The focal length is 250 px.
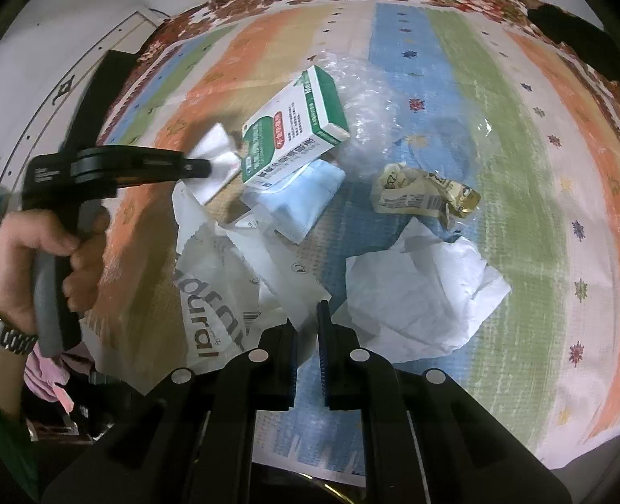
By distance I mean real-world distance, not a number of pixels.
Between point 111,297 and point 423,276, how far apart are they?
0.33 meters

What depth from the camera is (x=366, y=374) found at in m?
0.07

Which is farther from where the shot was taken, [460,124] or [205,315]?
[460,124]

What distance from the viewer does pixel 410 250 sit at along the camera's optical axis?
169 mm

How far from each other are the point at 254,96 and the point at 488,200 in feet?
1.01

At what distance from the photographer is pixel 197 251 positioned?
11.0 centimetres

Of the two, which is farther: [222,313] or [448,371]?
[448,371]

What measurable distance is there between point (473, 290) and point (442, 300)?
0.078 feet

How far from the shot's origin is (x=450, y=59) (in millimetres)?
233

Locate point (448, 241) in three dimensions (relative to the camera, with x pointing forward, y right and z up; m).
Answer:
(0.167, 0.105, 0.007)

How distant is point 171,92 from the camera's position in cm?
37.7

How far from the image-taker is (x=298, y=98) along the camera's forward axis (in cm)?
16.3

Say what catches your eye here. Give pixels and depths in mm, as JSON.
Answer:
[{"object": "crumpled white sheet", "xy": [422, 292], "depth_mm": 158}, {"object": "green-and-white carton", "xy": [297, 127], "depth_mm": 161}, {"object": "blue face mask", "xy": [304, 199], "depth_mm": 189}, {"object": "white printed plastic bag", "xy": [212, 284], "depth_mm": 108}, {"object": "packet", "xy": [218, 153], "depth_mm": 222}, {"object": "crumpled yellow wrapper", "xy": [422, 191], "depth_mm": 156}]

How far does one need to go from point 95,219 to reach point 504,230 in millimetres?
312

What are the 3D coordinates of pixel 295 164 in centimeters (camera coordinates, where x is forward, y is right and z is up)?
(18.4, -1.1, 6.8)

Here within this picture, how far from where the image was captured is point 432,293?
0.16 meters

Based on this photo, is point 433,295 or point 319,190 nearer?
point 433,295

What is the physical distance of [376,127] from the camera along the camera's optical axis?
16.5cm
